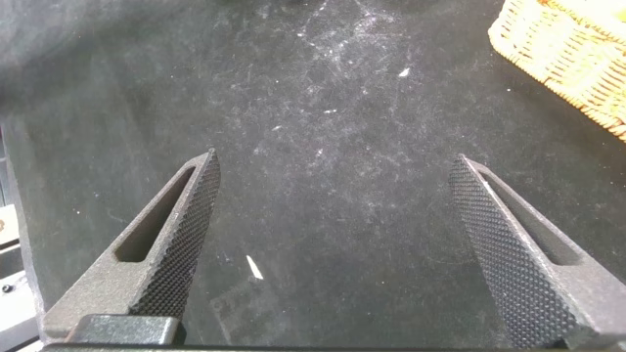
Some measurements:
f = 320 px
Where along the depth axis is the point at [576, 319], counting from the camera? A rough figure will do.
68 millimetres
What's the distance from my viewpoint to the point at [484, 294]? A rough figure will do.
208 millimetres
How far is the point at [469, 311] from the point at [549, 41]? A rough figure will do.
197 millimetres
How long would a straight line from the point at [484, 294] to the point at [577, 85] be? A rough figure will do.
163 millimetres
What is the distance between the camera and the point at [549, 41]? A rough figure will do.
224 millimetres
